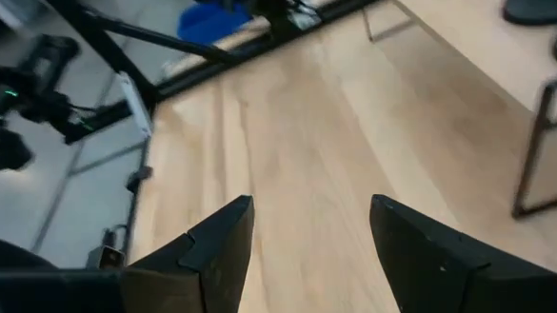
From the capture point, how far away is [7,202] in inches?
99.78

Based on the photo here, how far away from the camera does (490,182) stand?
35.0 centimetres

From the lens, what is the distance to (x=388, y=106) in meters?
0.477

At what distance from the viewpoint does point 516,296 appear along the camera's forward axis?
0.047m

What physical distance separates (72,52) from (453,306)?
931 mm

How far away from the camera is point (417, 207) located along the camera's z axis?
0.365m

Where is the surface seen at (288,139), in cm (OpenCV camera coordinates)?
(1.6, -2.9, 51.8)

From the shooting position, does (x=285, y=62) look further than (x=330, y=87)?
Yes

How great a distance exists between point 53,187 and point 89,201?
0.578m

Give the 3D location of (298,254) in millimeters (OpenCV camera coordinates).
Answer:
(25, 124, 389)

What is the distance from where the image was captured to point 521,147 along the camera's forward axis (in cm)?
35.9

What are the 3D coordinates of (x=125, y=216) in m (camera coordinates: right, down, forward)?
(-0.279, 0.109, 0.560)

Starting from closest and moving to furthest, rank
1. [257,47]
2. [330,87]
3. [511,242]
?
[511,242] < [330,87] < [257,47]

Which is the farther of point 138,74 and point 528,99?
point 138,74

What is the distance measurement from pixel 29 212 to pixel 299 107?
2.642 metres

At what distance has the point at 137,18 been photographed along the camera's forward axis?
12.273ft

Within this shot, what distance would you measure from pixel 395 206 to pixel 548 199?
33.5cm

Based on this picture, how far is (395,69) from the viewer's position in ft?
1.702

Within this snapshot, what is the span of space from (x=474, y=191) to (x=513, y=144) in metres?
0.081

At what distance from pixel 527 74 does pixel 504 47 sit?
0.041 metres

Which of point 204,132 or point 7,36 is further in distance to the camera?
point 7,36

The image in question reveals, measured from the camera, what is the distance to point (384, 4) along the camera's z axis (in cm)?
65.1

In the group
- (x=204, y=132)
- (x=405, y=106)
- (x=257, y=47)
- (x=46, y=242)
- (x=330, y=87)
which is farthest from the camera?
(x=46, y=242)
